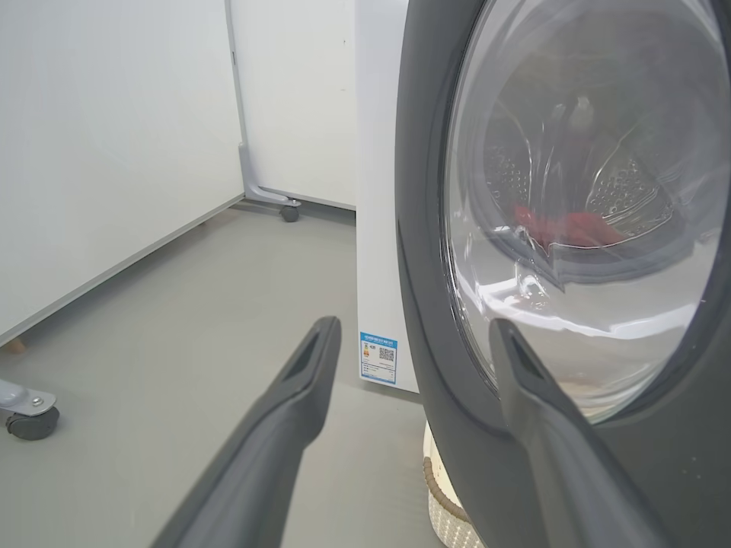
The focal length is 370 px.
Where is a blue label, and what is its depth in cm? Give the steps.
Location: (378, 358)
Endpoints: (360, 358), (397, 359)
Apparent span = sqrt((397 - 360)^2 + (359 - 358)^2) = 37 px
Real span: about 6.1 cm
Depth = focal length * real span / apparent span = 370 * 6.1 / 37 = 61.0 cm
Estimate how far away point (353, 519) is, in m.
0.47
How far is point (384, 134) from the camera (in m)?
0.41
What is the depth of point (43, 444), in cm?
51.0
